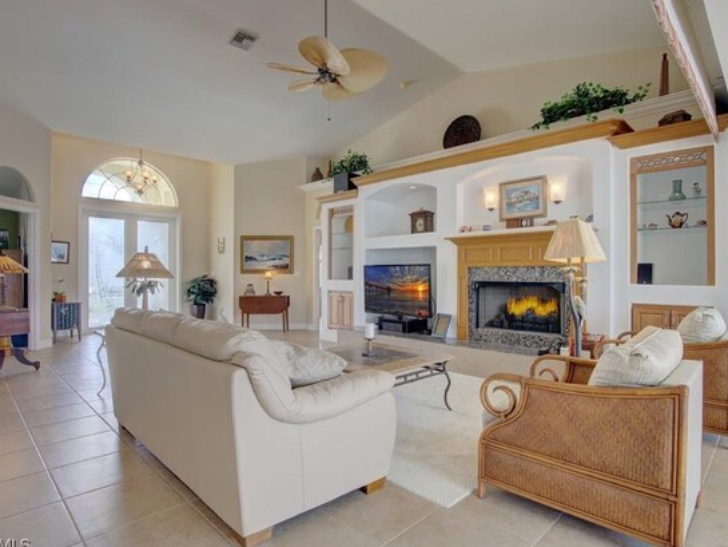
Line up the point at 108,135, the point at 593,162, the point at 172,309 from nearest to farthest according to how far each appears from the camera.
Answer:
the point at 593,162, the point at 108,135, the point at 172,309

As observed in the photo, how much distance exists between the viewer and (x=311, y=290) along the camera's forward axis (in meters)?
8.94

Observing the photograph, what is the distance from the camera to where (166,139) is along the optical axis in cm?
752

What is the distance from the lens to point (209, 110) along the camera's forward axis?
22.0ft

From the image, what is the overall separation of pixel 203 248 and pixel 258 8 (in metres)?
6.33

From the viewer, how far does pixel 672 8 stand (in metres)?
2.06

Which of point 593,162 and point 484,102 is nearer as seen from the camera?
point 593,162

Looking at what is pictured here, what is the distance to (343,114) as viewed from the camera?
23.0 feet

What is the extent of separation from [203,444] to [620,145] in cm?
466

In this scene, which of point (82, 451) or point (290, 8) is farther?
point (290, 8)

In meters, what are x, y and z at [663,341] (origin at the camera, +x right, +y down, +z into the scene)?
(1.40, 0.32, 1.95)

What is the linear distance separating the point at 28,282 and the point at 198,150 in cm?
361

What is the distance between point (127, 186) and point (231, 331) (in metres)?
8.49

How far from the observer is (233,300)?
9026 mm

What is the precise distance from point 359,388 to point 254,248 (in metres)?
7.36

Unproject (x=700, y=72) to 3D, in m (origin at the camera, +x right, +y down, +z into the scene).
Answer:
(2.34, -1.39, 2.91)

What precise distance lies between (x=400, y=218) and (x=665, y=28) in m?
5.13

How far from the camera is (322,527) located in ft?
6.35

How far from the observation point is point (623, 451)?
1.75 meters

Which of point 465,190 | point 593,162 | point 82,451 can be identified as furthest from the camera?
point 465,190

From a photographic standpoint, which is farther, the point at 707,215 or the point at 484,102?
the point at 484,102

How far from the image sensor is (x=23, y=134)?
639 cm

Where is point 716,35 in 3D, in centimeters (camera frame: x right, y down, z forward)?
(197, -132, 233)
